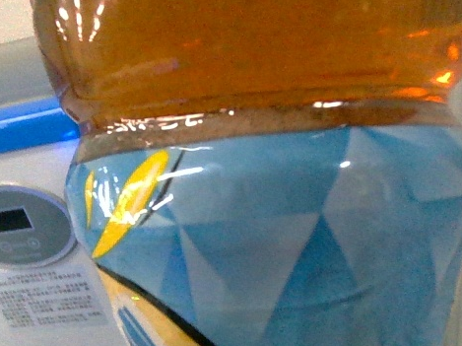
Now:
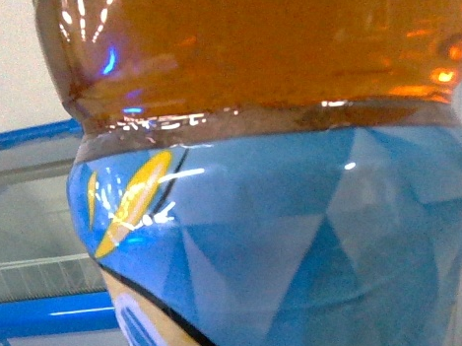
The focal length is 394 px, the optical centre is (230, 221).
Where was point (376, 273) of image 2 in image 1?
[370, 271]
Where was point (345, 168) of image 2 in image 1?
[341, 166]
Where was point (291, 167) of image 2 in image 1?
[287, 167]
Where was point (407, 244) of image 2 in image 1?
[400, 243]
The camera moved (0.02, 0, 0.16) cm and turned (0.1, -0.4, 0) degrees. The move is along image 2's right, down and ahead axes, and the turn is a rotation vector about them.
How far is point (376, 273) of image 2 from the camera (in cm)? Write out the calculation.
Match in image 1: (370, 271)
Lens distortion: small
With the camera's turn undone = (370, 271) rotated by (-0.1, 0.4, 0) degrees = (373, 272)
Disparity in x = 373 - 376 = -3 px, too small to triangulate
Estimated depth ≈ 5.7 cm
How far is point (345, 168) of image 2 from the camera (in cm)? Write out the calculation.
Match in image 1: (341, 166)
Lens distortion: small
With the camera's turn undone = (341, 166) rotated by (-0.1, 0.4, 0) degrees = (344, 167)
Disparity in x = 344 - 345 = -1 px, too small to triangulate
Estimated depth ≈ 5.3 cm
